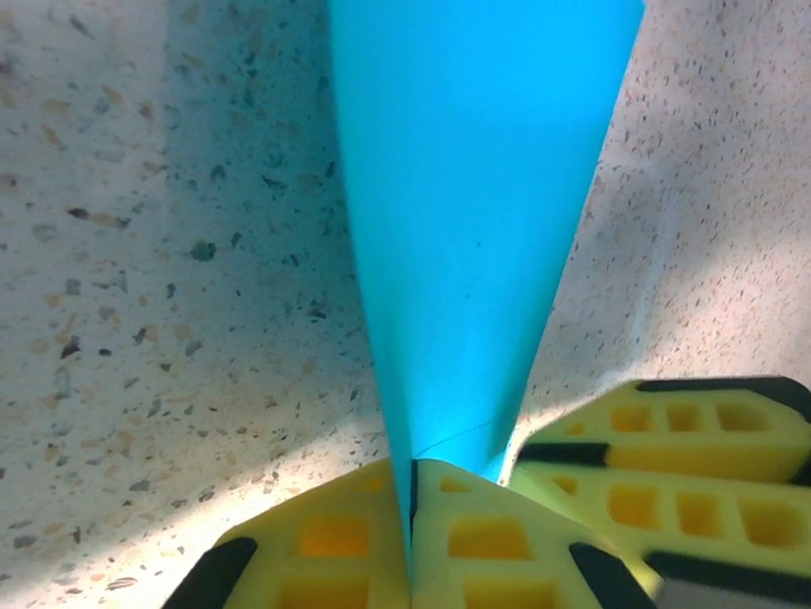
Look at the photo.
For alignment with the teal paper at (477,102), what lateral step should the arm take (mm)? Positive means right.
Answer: 12
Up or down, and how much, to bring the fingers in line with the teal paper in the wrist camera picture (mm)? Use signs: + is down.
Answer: -64
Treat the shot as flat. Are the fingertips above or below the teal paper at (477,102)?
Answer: below
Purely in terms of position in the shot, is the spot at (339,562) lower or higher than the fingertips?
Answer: lower
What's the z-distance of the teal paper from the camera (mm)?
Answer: 97
